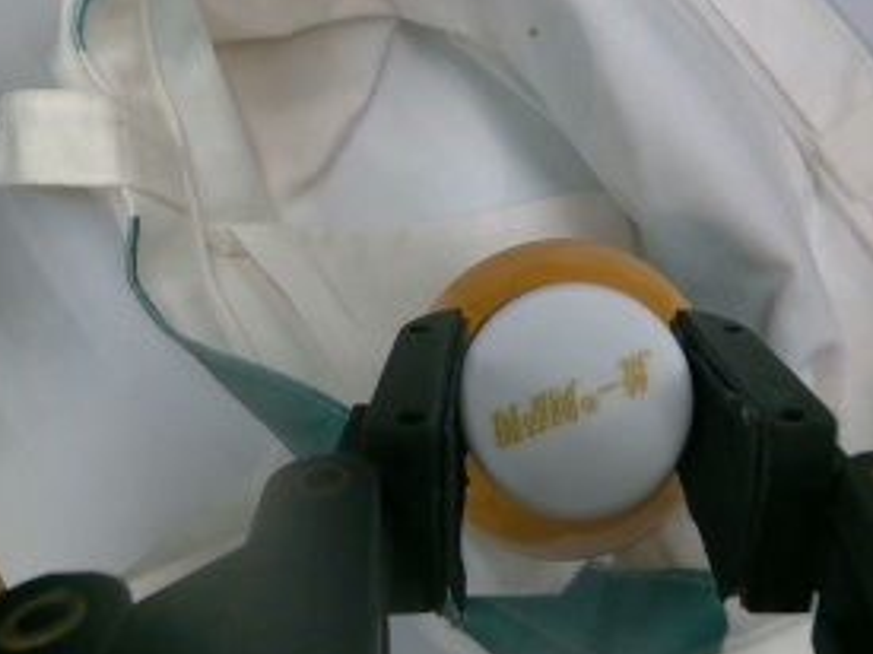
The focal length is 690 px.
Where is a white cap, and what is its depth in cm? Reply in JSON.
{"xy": [576, 379], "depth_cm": 8.8}
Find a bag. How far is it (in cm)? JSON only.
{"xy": [357, 112], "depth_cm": 26.1}
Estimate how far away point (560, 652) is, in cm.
17.0
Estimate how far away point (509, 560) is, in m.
0.169
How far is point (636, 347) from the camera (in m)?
0.088
